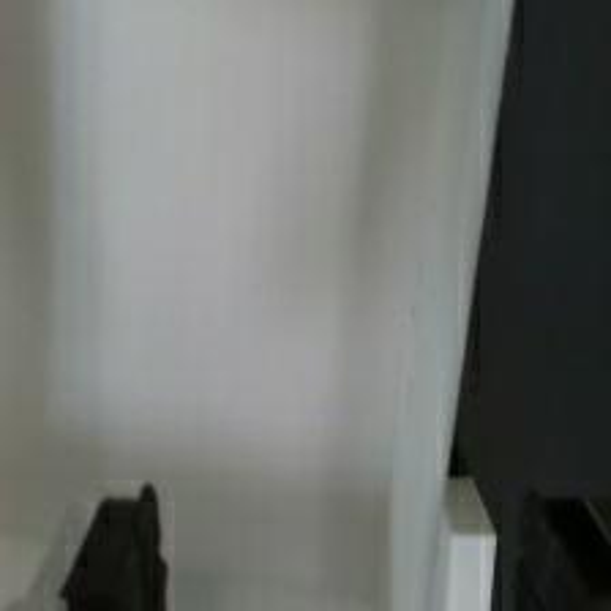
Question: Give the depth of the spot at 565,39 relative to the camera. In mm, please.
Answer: I'd estimate 192 mm.

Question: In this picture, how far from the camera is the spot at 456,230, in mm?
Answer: 202 mm.

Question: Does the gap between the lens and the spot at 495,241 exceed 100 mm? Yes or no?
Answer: yes

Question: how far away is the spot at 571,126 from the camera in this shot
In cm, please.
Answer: I'd say 19.8 cm.

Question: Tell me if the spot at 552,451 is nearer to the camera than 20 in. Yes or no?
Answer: yes

